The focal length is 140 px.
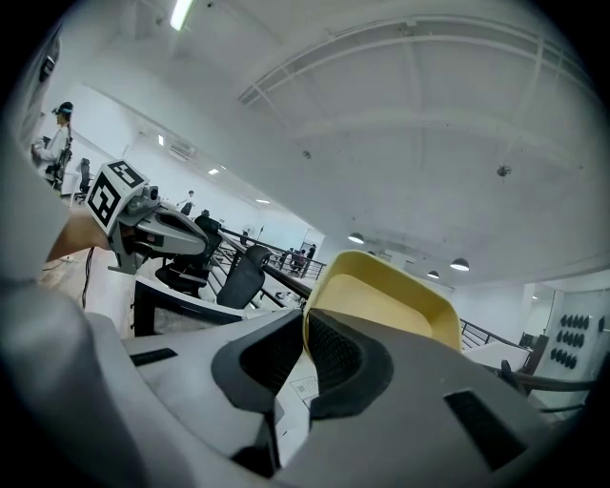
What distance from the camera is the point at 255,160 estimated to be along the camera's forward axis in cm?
293.7

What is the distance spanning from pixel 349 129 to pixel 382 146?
729 millimetres

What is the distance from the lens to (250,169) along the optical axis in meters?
2.966

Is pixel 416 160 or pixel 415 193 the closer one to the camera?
pixel 416 160

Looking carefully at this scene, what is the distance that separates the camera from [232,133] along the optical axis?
7.692 feet

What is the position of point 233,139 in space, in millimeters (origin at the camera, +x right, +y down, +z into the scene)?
(-1481, -2078, 2430)

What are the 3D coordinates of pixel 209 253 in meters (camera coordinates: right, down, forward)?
(-1.268, 0.161, 1.682)

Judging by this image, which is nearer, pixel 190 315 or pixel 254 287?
pixel 190 315

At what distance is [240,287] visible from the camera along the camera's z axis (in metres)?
1.010

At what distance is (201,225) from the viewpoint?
1686 mm

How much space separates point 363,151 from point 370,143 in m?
0.249

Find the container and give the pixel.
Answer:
(381, 299)

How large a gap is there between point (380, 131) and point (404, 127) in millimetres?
431

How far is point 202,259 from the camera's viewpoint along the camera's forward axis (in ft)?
5.396

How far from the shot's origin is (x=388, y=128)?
1.921 metres

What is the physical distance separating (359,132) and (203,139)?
296.7 cm

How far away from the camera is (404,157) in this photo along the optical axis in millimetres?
2311

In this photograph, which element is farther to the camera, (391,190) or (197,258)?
(391,190)
